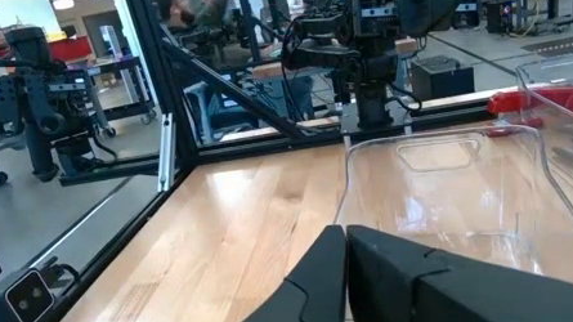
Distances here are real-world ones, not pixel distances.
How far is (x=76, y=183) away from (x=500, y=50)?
4604 mm

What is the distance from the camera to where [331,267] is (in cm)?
7.6

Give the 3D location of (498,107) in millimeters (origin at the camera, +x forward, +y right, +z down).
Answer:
(634, 333, -84)

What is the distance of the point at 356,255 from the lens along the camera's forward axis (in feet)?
0.313

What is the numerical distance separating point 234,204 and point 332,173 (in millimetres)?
156

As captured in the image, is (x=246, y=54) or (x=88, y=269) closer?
(x=88, y=269)

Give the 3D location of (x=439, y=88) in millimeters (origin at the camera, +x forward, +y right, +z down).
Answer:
(2548, 954, -452)

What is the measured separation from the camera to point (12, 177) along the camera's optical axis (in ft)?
14.026

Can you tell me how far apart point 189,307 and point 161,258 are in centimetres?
12.4

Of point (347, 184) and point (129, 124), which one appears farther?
point (129, 124)

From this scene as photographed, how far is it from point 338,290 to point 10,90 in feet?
2.564

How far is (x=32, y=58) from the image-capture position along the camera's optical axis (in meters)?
0.733

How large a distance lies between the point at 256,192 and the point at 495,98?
39.9cm

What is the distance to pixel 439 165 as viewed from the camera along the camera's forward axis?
0.580 meters

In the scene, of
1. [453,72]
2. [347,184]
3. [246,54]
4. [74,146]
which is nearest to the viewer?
[347,184]

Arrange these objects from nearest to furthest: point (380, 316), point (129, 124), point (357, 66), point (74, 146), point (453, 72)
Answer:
point (380, 316), point (357, 66), point (74, 146), point (453, 72), point (129, 124)

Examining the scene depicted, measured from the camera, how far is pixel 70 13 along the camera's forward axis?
4609 millimetres

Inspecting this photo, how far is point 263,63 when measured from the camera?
209.9cm

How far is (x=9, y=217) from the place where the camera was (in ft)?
10.513

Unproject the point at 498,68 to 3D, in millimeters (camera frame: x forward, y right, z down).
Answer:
(3862, 2027, -878)

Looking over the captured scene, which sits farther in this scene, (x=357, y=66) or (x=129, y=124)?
(x=129, y=124)

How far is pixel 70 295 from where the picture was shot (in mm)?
468
